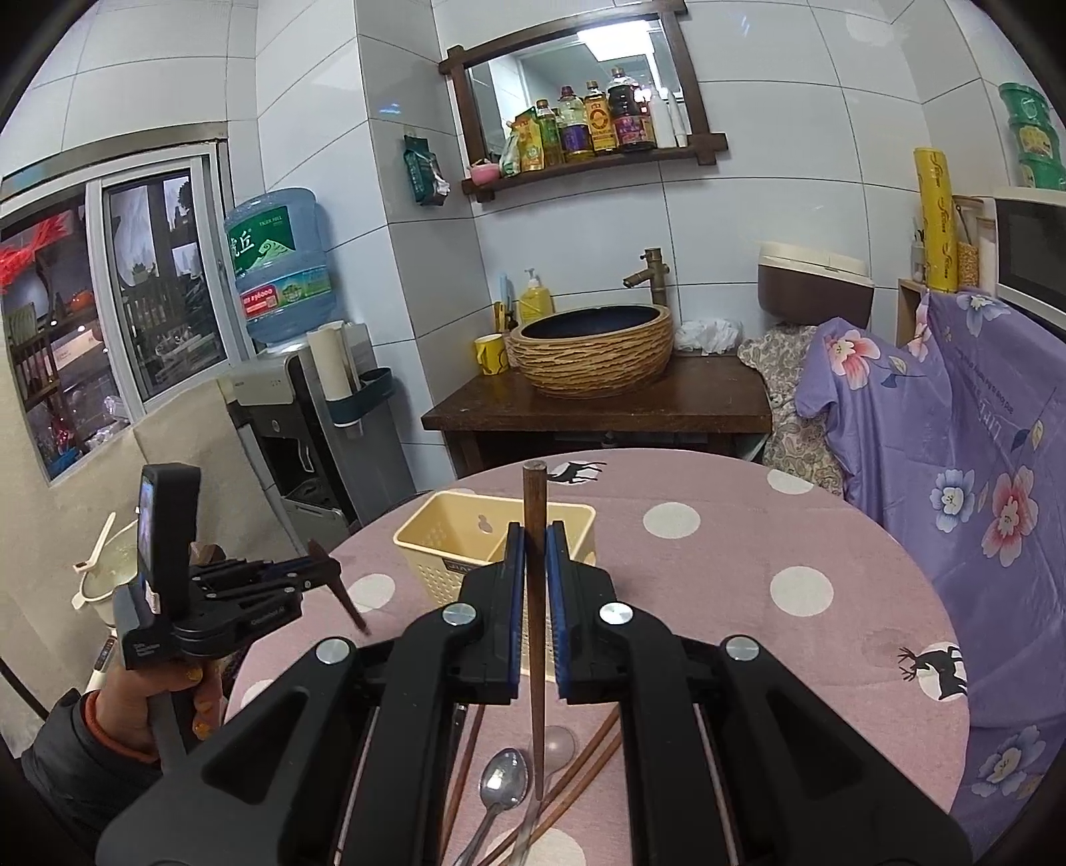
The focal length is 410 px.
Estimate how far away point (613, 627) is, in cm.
7.3
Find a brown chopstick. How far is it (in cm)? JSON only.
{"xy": [593, 744], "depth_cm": 24.5}
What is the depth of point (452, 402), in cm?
104.2
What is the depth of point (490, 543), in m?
0.343
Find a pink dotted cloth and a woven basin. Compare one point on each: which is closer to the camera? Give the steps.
Pink dotted cloth: at (719, 545), depth ≈ 41.6 cm
Woven basin: at (601, 350), depth ≈ 78.3 cm
Compare the depths: 41.6 < 78.3
Closer to the camera: pink dotted cloth
